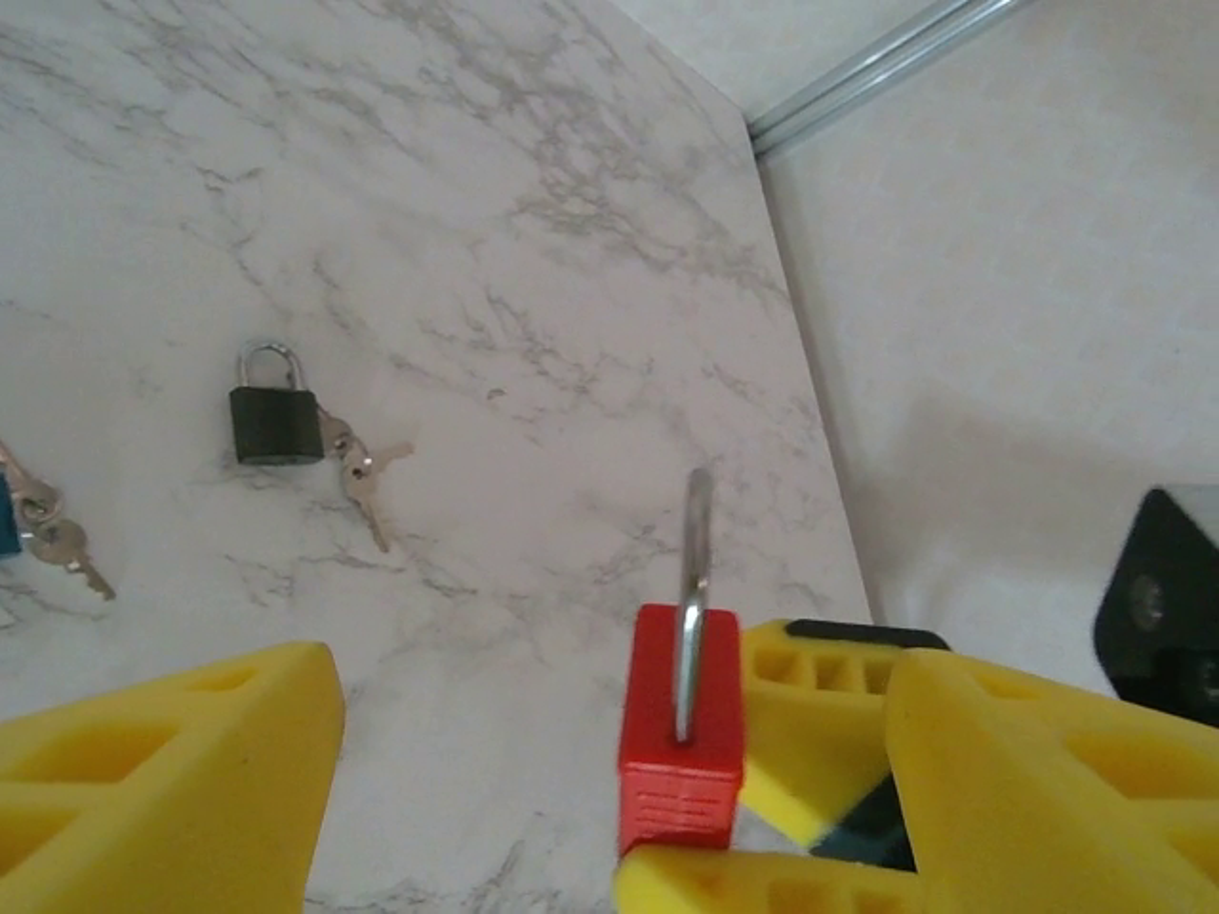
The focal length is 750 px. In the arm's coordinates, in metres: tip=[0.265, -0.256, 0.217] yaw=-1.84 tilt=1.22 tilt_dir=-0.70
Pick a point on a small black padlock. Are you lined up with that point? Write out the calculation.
Small black padlock: pixel (277, 423)
Where the gripper would land if it went straight down: (83, 770)
Offset right in the picture ≈ 0.022 m
Offset up in the picture ≈ 0.122 m
Picture right, in the arm's axes = (cos(yaw), sin(yaw)) = (cos(-1.84), sin(-1.84)) = (-0.266, -0.964)
Picture up, in the arm's axes = (-sin(yaw), cos(yaw)) = (0.964, -0.266)
Move = offset right × picture right + offset up × picture up = 0.022 × (-0.266, -0.964) + 0.122 × (0.964, -0.266) = (0.112, -0.054) m
New position = tip + move = (0.265, -0.256) + (0.112, -0.054) = (0.377, -0.310) m
Distance to move = √(0.112² + (-0.054)²) = 0.124 m
Lined up (within 0.02 m)? 0.124 ≥ 0.02, so no
